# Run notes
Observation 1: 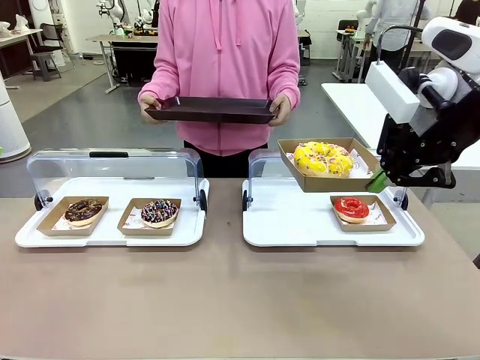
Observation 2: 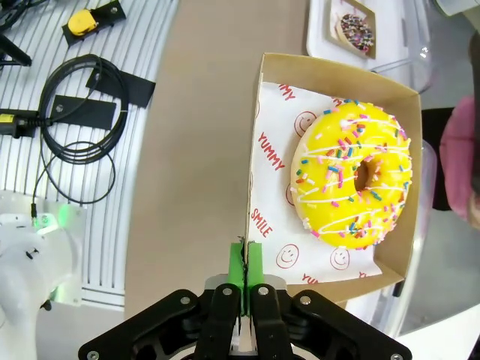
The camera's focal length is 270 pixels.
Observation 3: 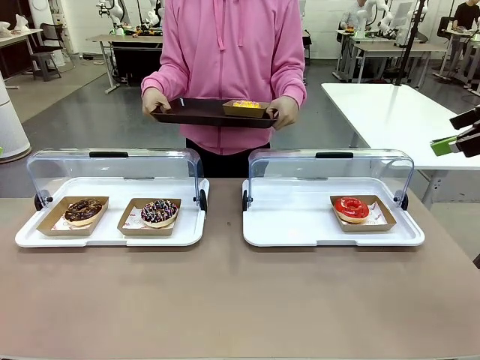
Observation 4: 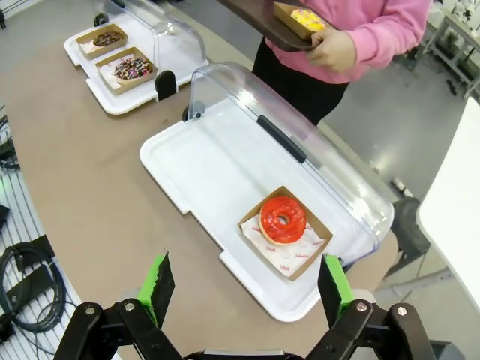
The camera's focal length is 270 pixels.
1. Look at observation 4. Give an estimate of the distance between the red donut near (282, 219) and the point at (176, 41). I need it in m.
A string stretched from the red donut near (282, 219) to the point at (176, 41) would measure 0.45 m.
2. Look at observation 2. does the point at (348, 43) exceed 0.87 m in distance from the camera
no
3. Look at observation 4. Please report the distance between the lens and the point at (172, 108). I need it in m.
Along the camera's viewing axis, the point at (172, 108) is 0.62 m out.
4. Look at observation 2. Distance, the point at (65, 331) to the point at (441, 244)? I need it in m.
From the point at (65, 331) to the point at (441, 244) it is 2.79 m.
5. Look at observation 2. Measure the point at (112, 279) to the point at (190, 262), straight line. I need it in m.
The Euclidean distance from the point at (112, 279) to the point at (190, 262) measures 0.25 m.
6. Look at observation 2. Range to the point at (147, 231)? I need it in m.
The point at (147, 231) sits 0.43 m from the camera.
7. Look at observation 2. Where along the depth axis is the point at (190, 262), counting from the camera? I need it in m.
The picture puts the point at (190, 262) at a depth of 0.45 m.
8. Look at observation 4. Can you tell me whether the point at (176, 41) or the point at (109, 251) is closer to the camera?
The nearer to the camera, of the point at (176, 41) and the point at (109, 251), is the point at (109, 251).
